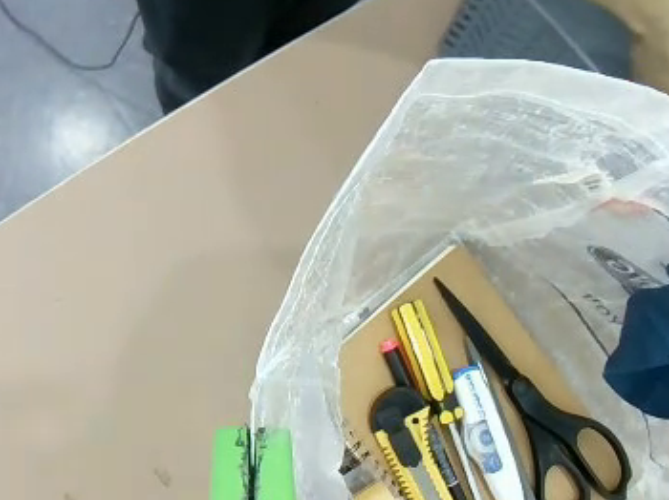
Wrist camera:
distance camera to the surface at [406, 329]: 40.3 cm.
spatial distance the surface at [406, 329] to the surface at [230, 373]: 10.9 cm.
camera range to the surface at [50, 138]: 126.8 cm.
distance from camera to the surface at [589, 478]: 41.8 cm.
